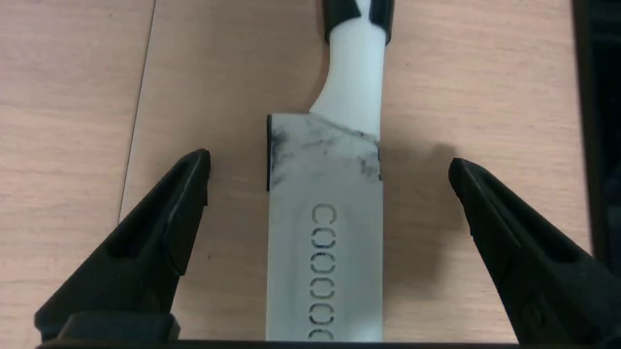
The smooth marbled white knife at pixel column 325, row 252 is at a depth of 12 centimeters.
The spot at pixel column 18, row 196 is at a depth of 14 centimeters.
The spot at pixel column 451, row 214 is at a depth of 15 centimeters.
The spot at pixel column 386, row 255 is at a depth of 14 centimeters.
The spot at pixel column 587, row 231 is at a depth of 15 centimeters.
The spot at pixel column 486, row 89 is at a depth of 16 centimeters.
